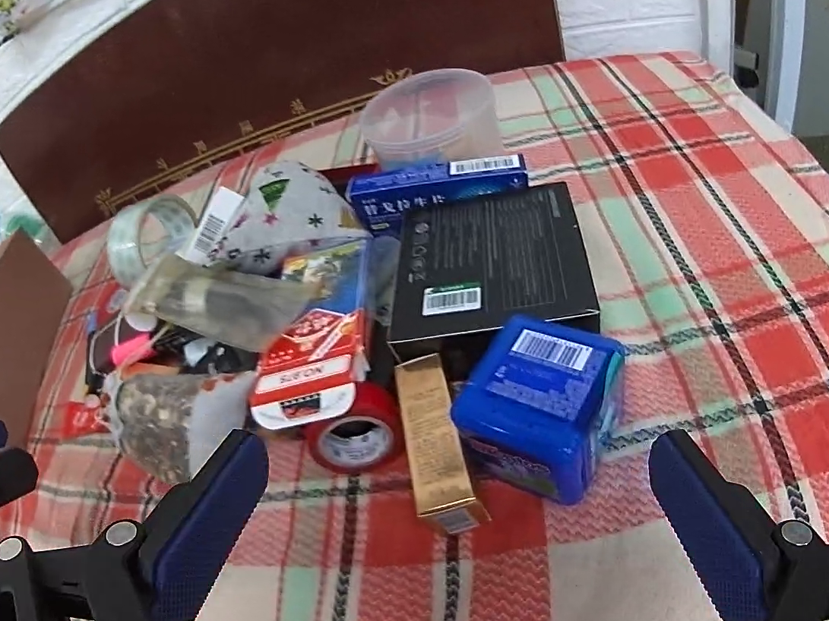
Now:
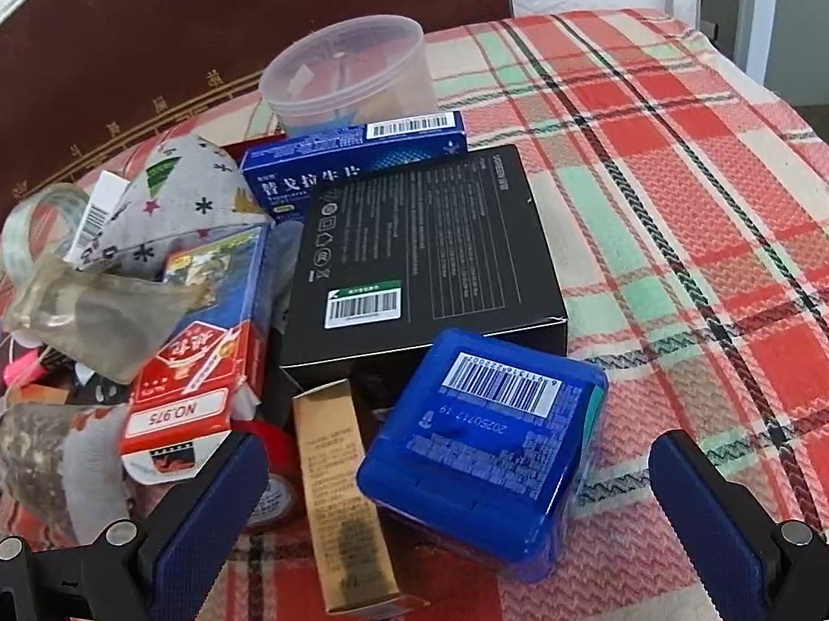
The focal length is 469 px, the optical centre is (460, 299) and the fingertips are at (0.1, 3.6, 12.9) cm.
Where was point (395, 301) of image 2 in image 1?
[476, 296]
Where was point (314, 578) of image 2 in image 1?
[403, 501]
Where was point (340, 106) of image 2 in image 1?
[428, 148]
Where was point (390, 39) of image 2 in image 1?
[464, 90]
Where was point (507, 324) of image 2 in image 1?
[557, 314]
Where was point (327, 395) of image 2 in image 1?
[421, 366]
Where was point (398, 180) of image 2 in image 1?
[475, 208]
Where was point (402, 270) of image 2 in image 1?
[481, 275]
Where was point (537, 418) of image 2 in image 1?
[575, 371]
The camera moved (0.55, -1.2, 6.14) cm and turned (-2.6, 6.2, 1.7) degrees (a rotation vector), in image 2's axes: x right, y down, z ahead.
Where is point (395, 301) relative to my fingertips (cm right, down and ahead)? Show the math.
Match in image 1: (476, 296)
Lens distortion: small
Corrected for the turn = (476, 296) rotated by (2.6, -6.2, -1.7) degrees = (425, 275)
Shift in x = 425 - 395 = 30 px
Pixels from centre = 425 - 460 = -35 px
Depth = (focal length * move right - pixels from centre * move ahead) / shift = (469 * 0.55 - (-35) * 6.14) / 30 = (257.95 - (-214.9)) / 30 = 472.85 / 30 = 15.8 cm
Right of the camera = (x - centre x) * depth / focal length = (395 - 460) * 15.8 / 469 = -2.2 cm
Down from the camera = (y - centre y) * depth / focal length = (301 - 299) * 15.8 / 469 = 0.1 cm
Offset = (right, down, depth) - fingertips = (-2.2, 0.1, 15.8) - (0.1, 3.6, 12.9) = (-2.3, -3.5, 2.9) cm
Would the fingertips close on that exact spot? no
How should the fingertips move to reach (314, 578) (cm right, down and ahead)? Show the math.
Match in image 1: (403, 501)
Lens distortion: too large to triangulate
Depth ≈ 14.0 cm
Right of the camera ≈ -5.2 cm
Down from the camera ≈ 10.0 cm
Offset = (right, down, depth) - fingertips = (-5.2, 10.0, 14.0) - (0.1, 3.6, 12.9) = (-5.3, 6.4, 1.1) cm
Would the fingertips close on that exact spot? no
